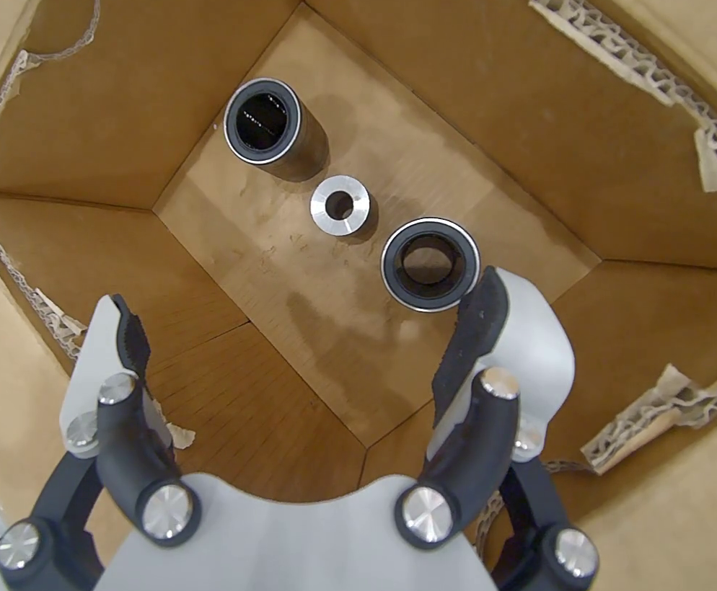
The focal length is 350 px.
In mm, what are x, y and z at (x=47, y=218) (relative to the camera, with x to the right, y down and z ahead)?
(-194, -48, 185)

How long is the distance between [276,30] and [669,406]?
1.045 feet

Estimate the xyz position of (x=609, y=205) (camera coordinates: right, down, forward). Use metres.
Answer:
(0.118, -0.042, 0.170)

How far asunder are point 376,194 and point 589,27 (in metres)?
0.17

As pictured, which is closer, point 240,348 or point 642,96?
point 642,96

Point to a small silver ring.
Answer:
(339, 206)

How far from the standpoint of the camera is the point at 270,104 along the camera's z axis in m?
0.20

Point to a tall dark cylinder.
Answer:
[266, 125]

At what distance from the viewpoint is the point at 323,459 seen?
23.4 centimetres

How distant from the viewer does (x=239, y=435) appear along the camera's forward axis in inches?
7.49

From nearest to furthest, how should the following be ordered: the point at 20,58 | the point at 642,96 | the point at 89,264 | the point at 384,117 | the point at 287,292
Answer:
the point at 642,96
the point at 20,58
the point at 89,264
the point at 384,117
the point at 287,292

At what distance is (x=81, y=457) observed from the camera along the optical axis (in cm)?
7.0

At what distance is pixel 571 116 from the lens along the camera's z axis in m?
0.14

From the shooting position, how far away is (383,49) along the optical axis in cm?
21.5

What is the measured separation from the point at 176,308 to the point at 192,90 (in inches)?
6.30

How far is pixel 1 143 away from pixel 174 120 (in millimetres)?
113

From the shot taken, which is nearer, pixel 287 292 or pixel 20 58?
pixel 20 58

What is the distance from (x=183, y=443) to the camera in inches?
6.15

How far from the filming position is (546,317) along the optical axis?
0.292ft

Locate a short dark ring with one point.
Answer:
(432, 263)
